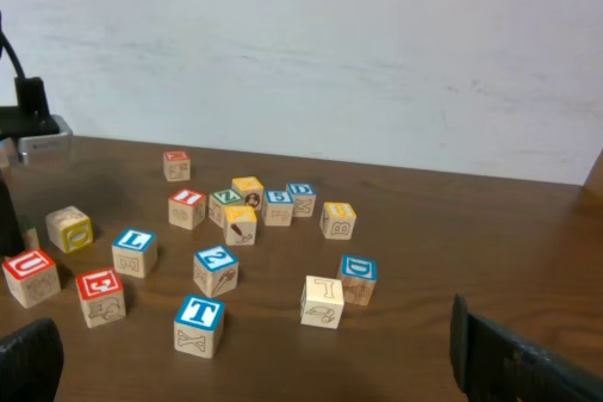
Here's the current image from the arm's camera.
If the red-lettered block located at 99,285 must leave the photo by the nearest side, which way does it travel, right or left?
Left.
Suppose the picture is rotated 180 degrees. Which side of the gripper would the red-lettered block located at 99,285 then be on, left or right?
Right.
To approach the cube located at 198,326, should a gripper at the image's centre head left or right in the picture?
Left.
